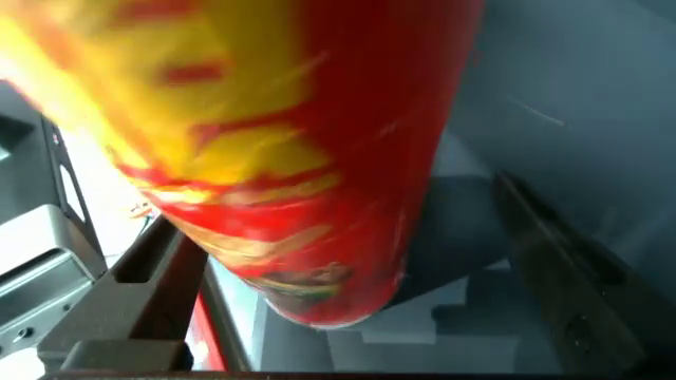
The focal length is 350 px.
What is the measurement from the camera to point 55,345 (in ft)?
0.207

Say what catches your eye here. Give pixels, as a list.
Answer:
- can (317, 158)

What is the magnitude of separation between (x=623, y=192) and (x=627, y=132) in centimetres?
3.6

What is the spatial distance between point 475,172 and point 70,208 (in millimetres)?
364

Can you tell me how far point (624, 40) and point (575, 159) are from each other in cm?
9.5

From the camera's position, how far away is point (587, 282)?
7.4cm

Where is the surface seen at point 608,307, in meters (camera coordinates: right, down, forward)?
(0.055, 0.024, 0.069)

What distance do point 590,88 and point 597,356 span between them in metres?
0.179

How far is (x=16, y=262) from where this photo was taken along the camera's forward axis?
0.282 meters

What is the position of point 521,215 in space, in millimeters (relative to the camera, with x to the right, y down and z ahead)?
(54, 8, 100)

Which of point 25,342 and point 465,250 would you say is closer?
point 465,250

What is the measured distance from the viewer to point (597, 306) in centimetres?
7.2

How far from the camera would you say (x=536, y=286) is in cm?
9.4

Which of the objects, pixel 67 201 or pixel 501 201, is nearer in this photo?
pixel 501 201

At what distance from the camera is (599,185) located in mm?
170

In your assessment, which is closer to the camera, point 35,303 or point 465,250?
point 465,250

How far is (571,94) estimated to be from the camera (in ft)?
0.641

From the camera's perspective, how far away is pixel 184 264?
0.088 m
